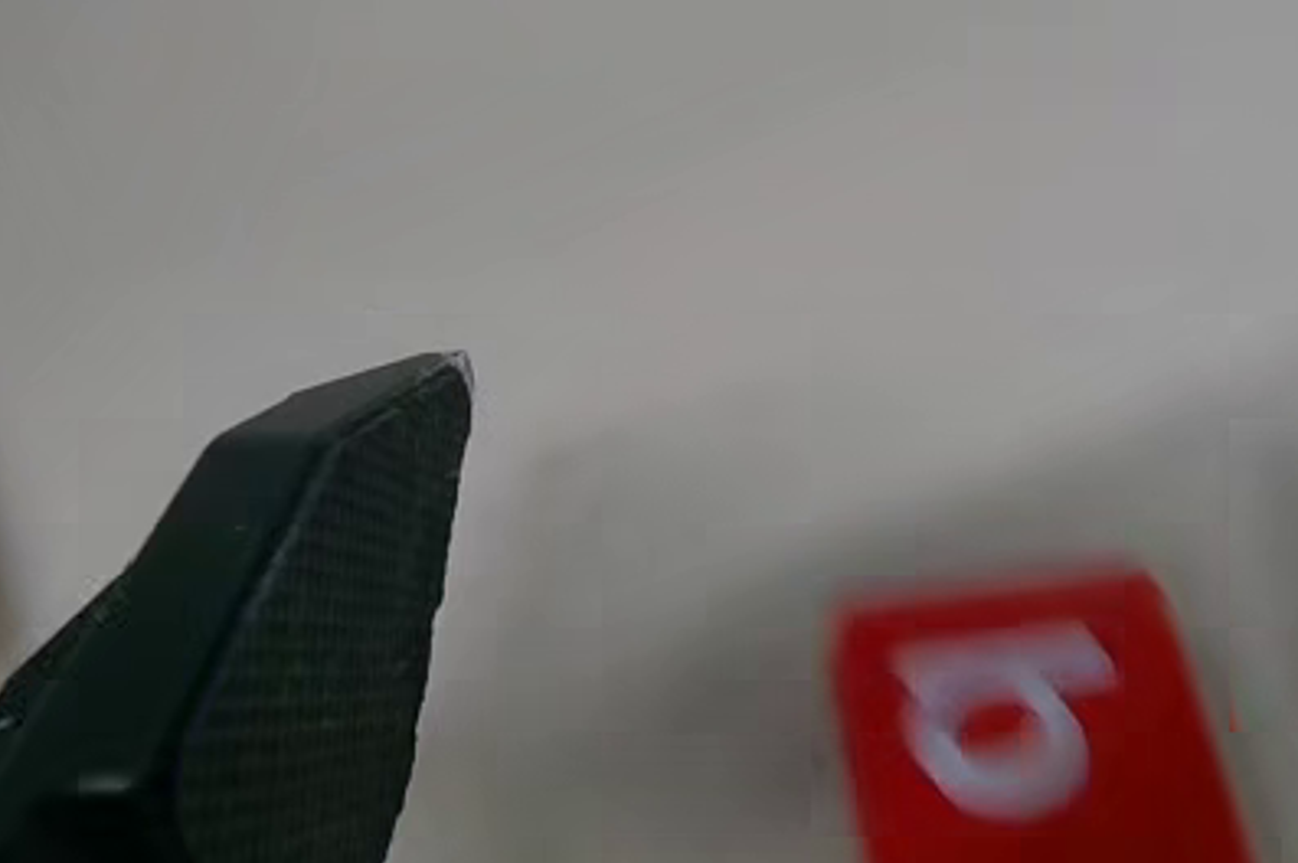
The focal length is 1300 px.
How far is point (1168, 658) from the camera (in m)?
0.11
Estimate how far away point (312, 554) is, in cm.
6.9
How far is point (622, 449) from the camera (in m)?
0.12
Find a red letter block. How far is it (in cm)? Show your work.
Location: (1047, 815)
Endpoints: (853, 799), (1212, 745)
Apparent size = sqrt((1212 - 853)^2 + (799 - 745)^2) = 363 px
Real size: about 3.0 cm
Distance from the camera = focal length * real size / apparent size = 1300 * 3.0 / 363 = 10.7 cm
